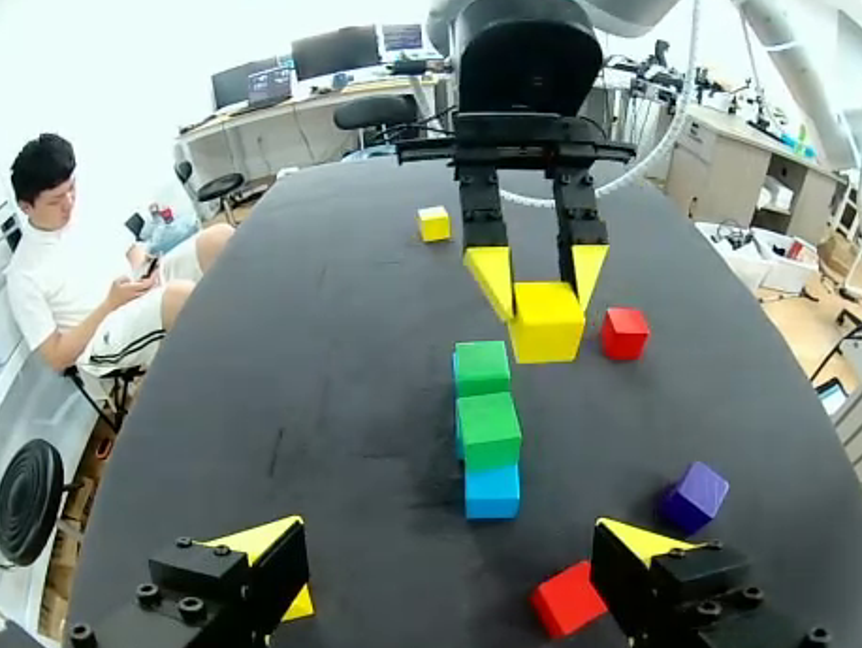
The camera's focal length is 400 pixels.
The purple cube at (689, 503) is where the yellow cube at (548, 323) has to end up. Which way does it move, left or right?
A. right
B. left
A
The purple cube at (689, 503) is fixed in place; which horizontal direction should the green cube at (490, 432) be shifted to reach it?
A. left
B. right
B
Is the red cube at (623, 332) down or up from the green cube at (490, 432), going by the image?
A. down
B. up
B
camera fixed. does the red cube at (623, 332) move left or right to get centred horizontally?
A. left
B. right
A
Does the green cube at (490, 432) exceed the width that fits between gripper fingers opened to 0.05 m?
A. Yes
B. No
B
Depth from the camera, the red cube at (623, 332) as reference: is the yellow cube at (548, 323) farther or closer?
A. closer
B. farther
A
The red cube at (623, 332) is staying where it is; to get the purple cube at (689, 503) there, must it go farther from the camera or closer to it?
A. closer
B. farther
B
